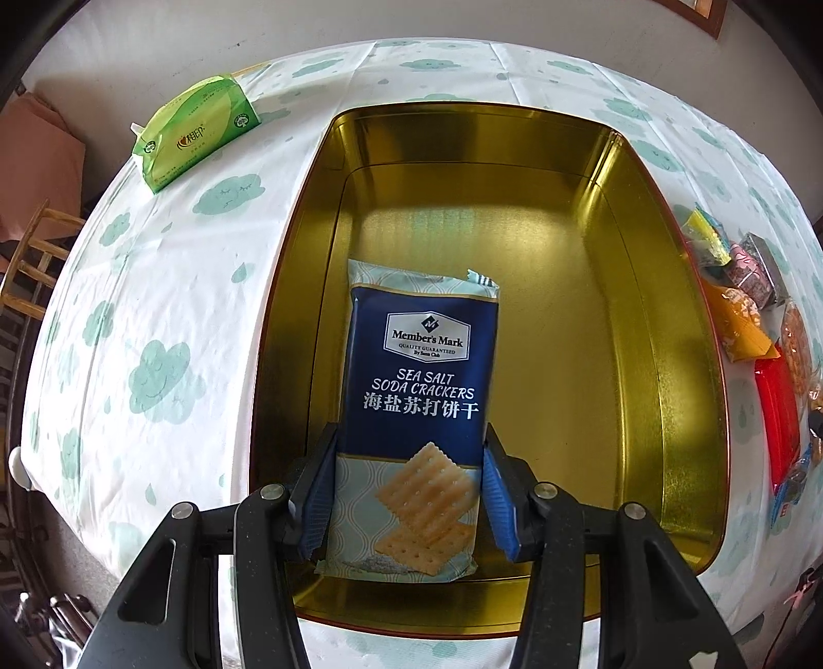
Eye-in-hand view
**Question:** The small blue pack @ column 421, row 333 — how wide is it in reality? Roughly is fine. Use a full sentence.
**Answer:** The small blue pack @ column 421, row 333 is approximately 2 inches in width.

